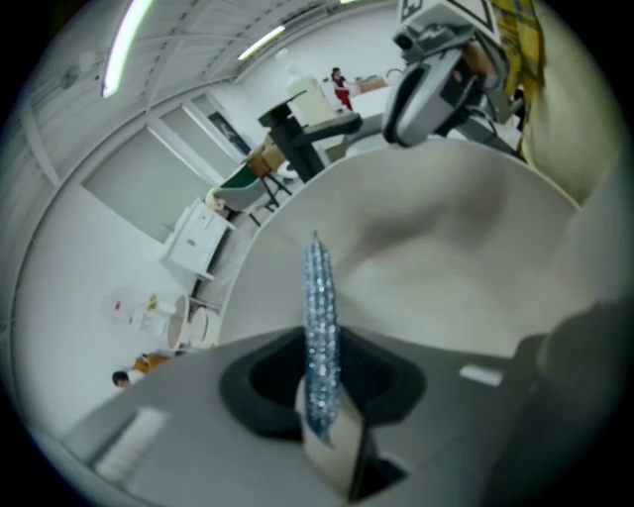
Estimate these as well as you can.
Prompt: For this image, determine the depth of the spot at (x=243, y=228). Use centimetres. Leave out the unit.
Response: 214.6

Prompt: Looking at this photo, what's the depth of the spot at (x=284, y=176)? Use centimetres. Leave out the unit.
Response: 203.7

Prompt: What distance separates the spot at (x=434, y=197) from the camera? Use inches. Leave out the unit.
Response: 4.8

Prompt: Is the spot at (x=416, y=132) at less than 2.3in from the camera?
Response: no

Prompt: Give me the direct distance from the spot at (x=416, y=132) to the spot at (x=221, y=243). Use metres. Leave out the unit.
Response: 2.835

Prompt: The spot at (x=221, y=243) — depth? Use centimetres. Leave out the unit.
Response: 231.4

